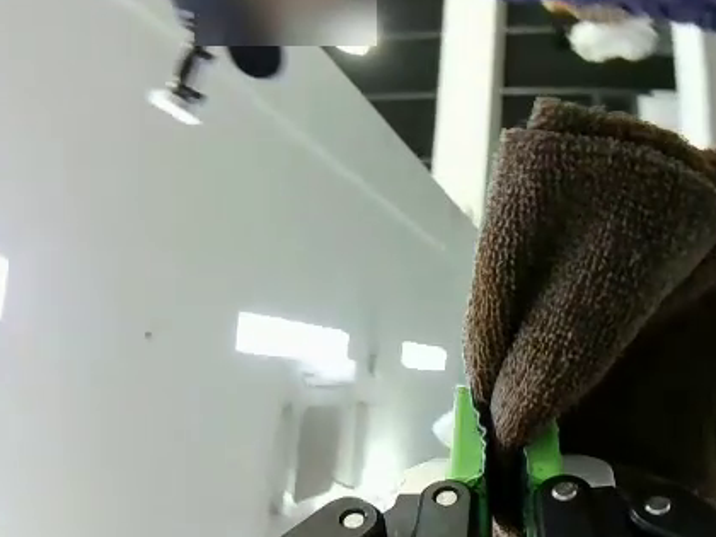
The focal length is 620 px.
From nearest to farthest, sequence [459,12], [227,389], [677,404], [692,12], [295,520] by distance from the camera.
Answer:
[677,404] < [692,12] < [227,389] < [295,520] < [459,12]

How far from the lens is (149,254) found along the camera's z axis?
2.100 metres

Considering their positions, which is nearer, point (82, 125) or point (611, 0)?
point (611, 0)

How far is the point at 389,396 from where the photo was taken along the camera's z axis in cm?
420.7

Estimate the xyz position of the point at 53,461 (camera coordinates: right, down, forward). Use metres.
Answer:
(-0.937, 0.597, 1.701)

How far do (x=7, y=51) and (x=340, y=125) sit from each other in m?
2.106

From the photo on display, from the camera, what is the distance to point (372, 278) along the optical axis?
3871 millimetres

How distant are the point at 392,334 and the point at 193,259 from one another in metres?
2.157

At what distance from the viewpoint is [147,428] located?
209.7cm

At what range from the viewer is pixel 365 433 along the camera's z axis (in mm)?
3836

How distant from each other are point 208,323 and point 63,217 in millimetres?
814

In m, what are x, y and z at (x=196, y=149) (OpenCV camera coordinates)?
(-0.619, -0.452, 2.298)

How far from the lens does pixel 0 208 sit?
60.66 inches

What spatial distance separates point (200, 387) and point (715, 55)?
2233 millimetres

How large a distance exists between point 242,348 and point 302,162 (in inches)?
38.41

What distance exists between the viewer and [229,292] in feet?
8.312

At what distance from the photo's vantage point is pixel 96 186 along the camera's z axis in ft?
6.124

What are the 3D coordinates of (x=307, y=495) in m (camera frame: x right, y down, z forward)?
(-0.275, 1.217, 3.188)

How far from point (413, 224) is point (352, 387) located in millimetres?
1465

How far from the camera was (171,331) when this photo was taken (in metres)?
2.217

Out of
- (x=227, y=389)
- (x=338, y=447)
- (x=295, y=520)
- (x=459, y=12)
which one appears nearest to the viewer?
(x=227, y=389)

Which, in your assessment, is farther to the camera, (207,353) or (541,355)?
(207,353)

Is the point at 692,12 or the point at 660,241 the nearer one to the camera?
the point at 660,241
